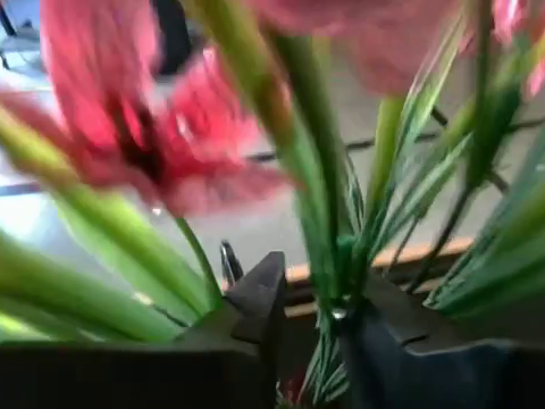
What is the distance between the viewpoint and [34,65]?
2588 mm

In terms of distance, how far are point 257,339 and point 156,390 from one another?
0.079 ft

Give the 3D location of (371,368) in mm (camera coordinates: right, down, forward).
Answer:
(19, 32, 71)

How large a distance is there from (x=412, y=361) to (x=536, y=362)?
22mm

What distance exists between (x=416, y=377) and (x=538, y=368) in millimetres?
21

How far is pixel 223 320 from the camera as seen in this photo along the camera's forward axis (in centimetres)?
6.5

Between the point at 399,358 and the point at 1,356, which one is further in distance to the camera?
the point at 399,358

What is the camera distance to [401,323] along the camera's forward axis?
0.065 meters

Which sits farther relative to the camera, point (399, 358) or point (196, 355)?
point (399, 358)

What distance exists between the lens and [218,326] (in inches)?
2.47

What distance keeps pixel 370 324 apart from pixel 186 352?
4.6 cm

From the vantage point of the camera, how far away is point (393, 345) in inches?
2.39

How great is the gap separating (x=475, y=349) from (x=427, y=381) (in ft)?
0.043

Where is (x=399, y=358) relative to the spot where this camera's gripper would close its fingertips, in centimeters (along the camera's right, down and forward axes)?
(0.9, 0.5, -5.0)

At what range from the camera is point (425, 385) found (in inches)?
1.99

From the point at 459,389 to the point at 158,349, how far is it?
0.115 ft

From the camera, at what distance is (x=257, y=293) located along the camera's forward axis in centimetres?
7.6

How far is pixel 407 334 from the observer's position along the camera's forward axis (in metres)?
0.061

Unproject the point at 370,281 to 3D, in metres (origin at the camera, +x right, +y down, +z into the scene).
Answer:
(0.023, 0.018, 0.084)

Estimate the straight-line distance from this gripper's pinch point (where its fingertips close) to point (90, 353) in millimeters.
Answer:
80

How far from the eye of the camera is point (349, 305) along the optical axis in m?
0.084

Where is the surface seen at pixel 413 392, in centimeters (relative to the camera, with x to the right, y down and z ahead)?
(2.1, 2.8, 5.4)
